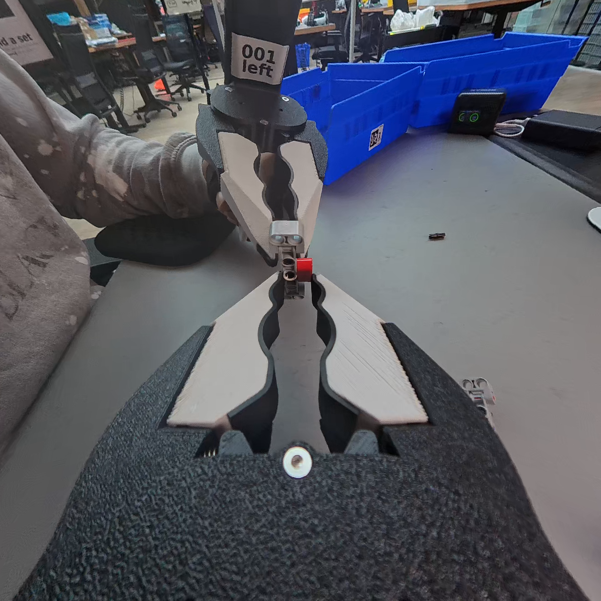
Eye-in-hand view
Looking through the camera, the small grey Lego sub-assembly at (x=286, y=235) is about 12 cm away.
The black pin at (x=436, y=236) appears at a camera distance of 28 cm.
Seen from the camera, the spot at (x=512, y=53) lies at a depth of 43 cm.
The table before blue bins at (x=423, y=94) has a depth from the camera of 46 cm.
